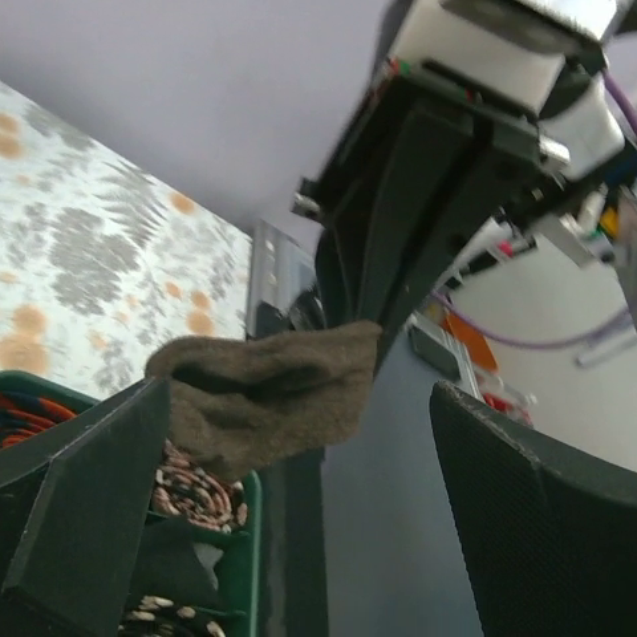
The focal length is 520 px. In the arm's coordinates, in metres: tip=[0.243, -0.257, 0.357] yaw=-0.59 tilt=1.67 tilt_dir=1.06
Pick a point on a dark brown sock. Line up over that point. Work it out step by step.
Dark brown sock: at (255, 404)
Going straight down, the gripper lands at: (210, 455)
Error right in the picture ≈ 0.007 m
Error up in the picture ≈ 0.017 m
Picture right, in the arm's axes = (cos(yaw), sin(yaw)) = (cos(-0.59), sin(-0.59)) = (0.831, -0.556)
Picture up, in the arm's axes = (-sin(yaw), cos(yaw)) = (0.556, 0.831)
Move = error right × picture right + error up × picture up = 0.007 × (0.831, -0.556) + 0.017 × (0.556, 0.831) = (0.015, 0.010) m
Goal = tip + move = (0.243, -0.257) + (0.015, 0.010) = (0.258, -0.247) m
Distance to move = √(0.015² + 0.010²) = 0.018 m
Lined up already (within 0.02 m)? 0.018 < 0.02, so yes
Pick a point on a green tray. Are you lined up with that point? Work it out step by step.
Green tray: at (238, 569)
Going straight down, the gripper lands at: (210, 455)
Error right in the picture ≈ 0.154 m
Error up in the picture ≈ 0.072 m (measured parallel to the ground, though from here the point appears below the landing spot)
Picture right, in the arm's axes = (cos(yaw), sin(yaw)) = (cos(-0.59), sin(-0.59)) = (0.831, -0.556)
Picture up, in the arm's axes = (-sin(yaw), cos(yaw)) = (0.556, 0.831)
Move = error right × picture right + error up × picture up = 0.154 × (0.831, -0.556) + 0.072 × (0.556, 0.831) = (0.168, -0.026) m
Goal = tip + move = (0.243, -0.257) + (0.168, -0.026) = (0.411, -0.283) m
Distance to move = √(0.168² + (-0.026)²) = 0.170 m
Lined up (within 0.02 m)? 0.170 ≥ 0.02, so no
